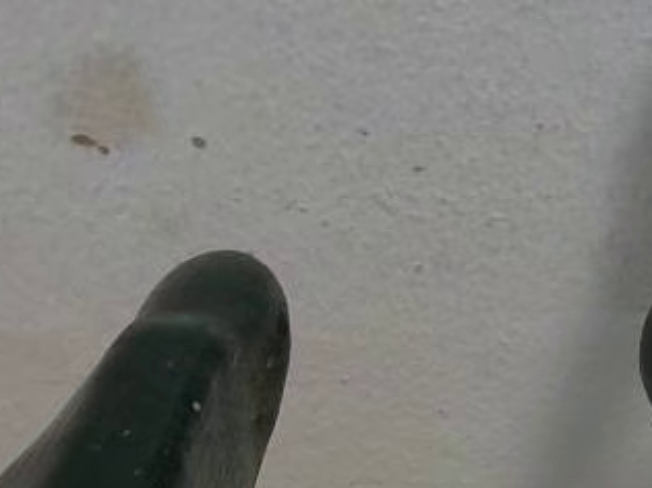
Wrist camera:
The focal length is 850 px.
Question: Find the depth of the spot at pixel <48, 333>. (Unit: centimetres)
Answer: 24.9 centimetres

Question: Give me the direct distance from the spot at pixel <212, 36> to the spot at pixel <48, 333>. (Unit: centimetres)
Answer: 10.4 centimetres

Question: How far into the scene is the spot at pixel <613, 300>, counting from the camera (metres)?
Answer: 0.224 metres

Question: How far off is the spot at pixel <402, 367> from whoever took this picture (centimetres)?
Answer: 24.3 centimetres

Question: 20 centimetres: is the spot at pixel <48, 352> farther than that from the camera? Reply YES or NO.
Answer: YES

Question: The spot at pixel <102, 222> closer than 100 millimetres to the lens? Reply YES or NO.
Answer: NO

